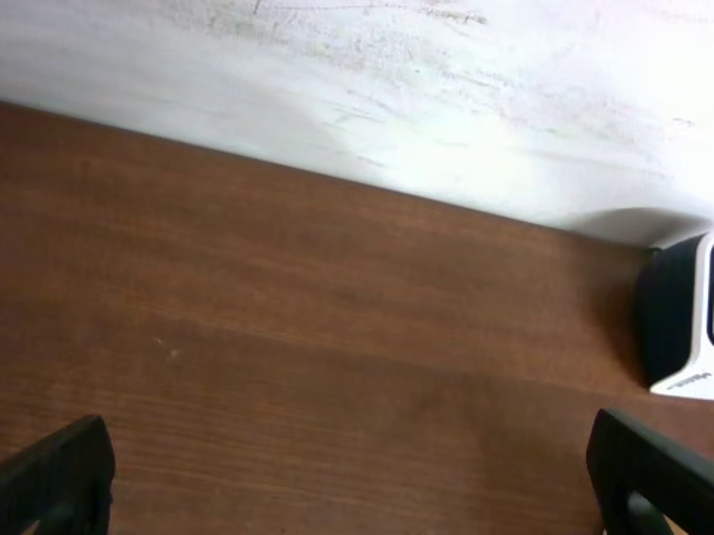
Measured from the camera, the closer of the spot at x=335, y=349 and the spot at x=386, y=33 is the spot at x=386, y=33.
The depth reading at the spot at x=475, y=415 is 36.2 cm.
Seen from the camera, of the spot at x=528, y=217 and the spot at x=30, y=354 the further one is the spot at x=528, y=217.
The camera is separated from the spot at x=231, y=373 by 33.2 cm.
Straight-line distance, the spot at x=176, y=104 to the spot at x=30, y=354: 20.3 cm.
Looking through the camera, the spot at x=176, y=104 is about 36.7 cm away.
